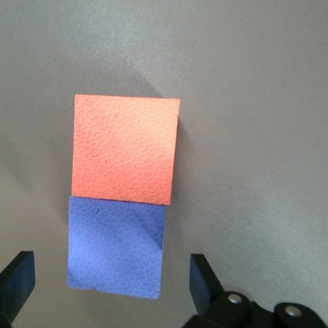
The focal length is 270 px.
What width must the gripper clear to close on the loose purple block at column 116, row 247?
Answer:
58 mm
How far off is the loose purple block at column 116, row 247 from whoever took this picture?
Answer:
160 mm
